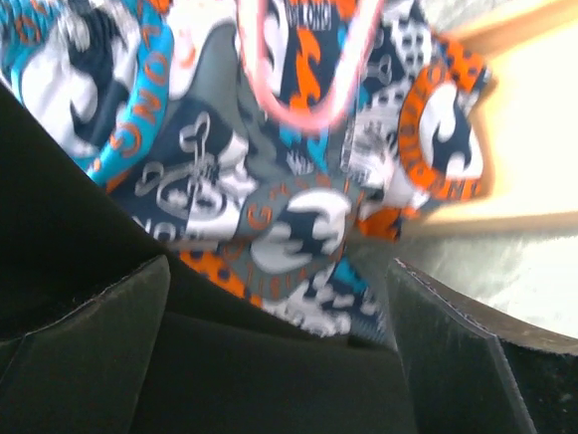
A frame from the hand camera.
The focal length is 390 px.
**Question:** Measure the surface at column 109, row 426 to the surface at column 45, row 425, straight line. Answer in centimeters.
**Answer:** around 3.0 centimeters

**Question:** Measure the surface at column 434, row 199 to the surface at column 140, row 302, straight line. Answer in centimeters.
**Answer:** around 36.7 centimeters

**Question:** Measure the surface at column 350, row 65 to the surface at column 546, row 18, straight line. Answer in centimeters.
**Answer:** around 22.7 centimeters

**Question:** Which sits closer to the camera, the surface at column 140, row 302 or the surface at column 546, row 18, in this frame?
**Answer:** the surface at column 140, row 302

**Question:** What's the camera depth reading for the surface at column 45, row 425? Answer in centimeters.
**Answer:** around 7.6 centimeters

